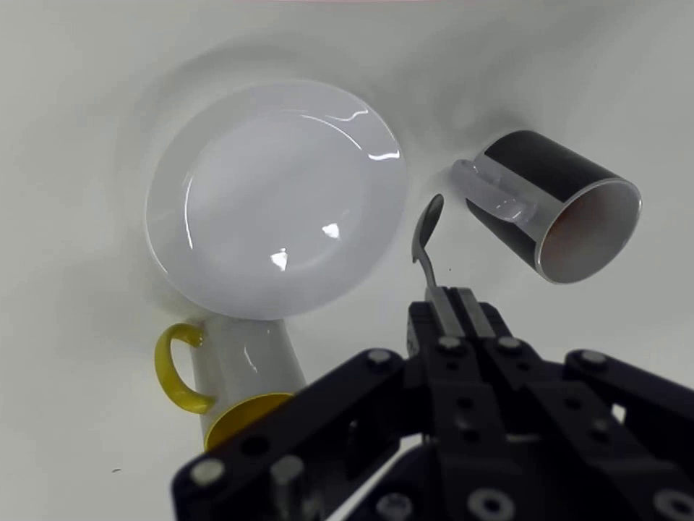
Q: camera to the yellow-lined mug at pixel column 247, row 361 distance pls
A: 361 mm or so.
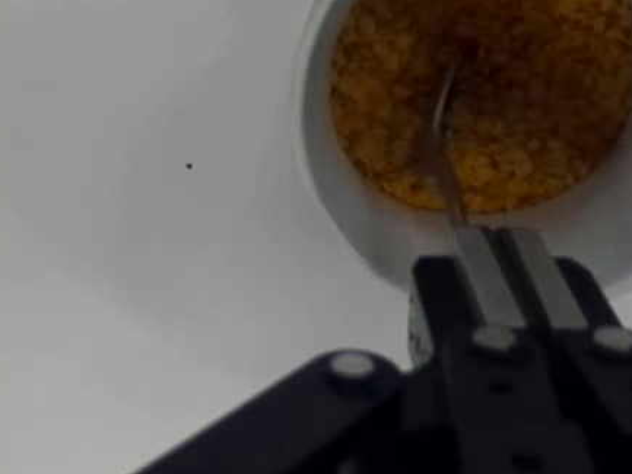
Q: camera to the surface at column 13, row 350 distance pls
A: 328 mm or so.
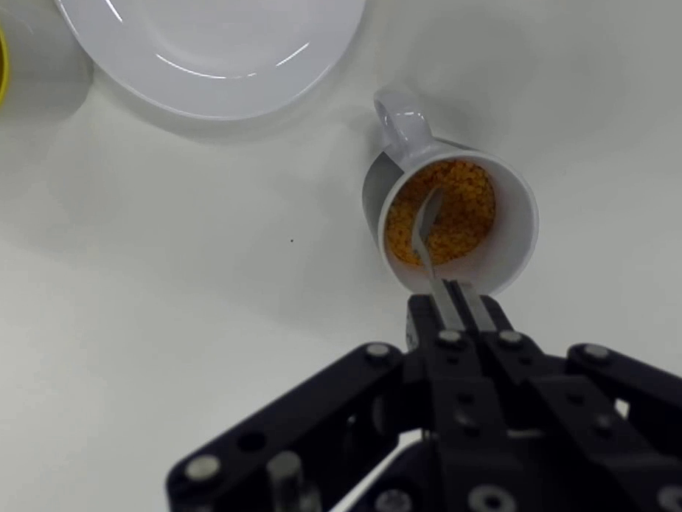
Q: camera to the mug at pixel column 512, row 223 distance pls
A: 294 mm or so.
